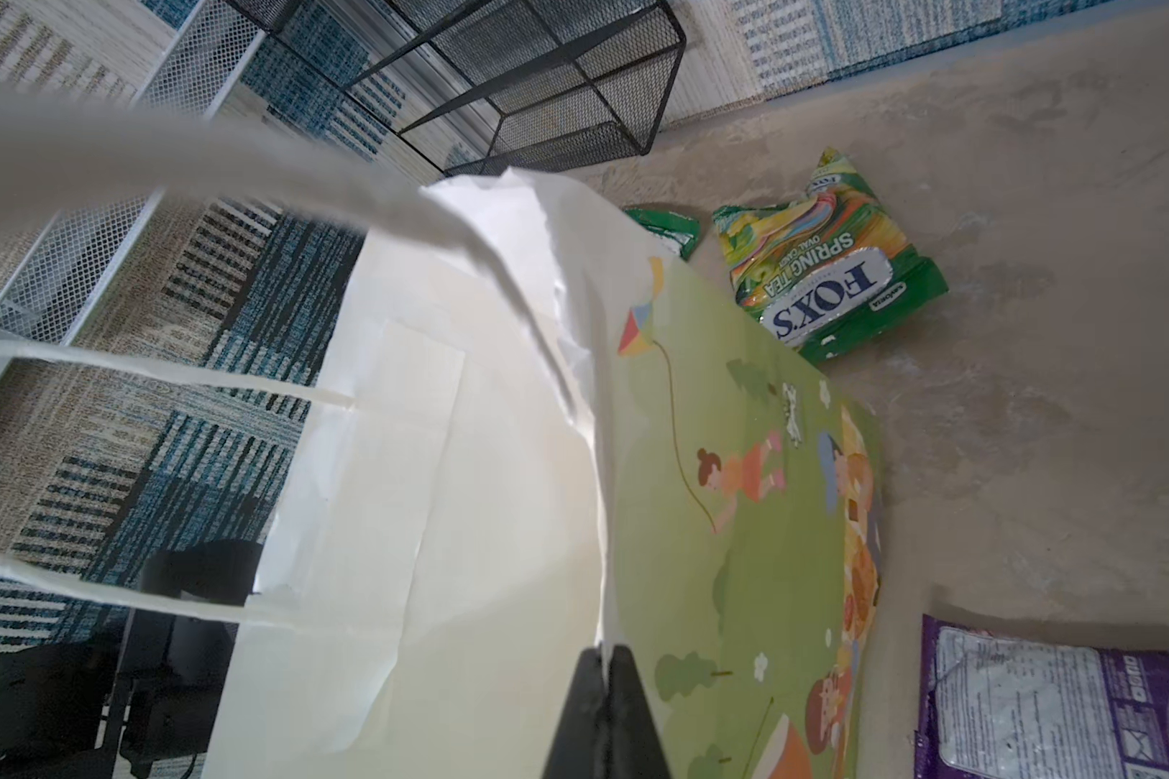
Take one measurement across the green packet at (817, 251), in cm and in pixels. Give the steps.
Real size ≈ 11.0 cm
Edges: (789, 203), (868, 337)
Size in the image = √((868 − 789)² + (337 − 203)²) = 156 px
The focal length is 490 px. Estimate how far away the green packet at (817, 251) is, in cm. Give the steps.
Distance = focal length × real size ÷ size in the image = 490 × 11.0 ÷ 156 = 34.6 cm
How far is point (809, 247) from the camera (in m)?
0.348
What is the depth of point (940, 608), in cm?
26.3
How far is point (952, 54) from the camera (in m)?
0.394
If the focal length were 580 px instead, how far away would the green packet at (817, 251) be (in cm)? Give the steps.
Distance = focal length × real size ÷ size in the image = 580 × 11.0 ÷ 156 = 40.9 cm
